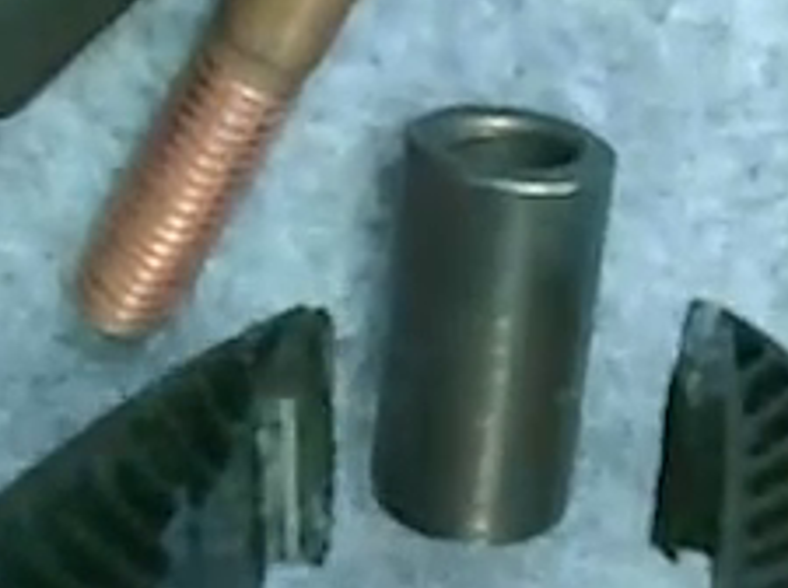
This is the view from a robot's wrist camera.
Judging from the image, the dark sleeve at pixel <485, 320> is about 3.7 cm long.
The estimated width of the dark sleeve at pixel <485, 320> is 1.7 cm.
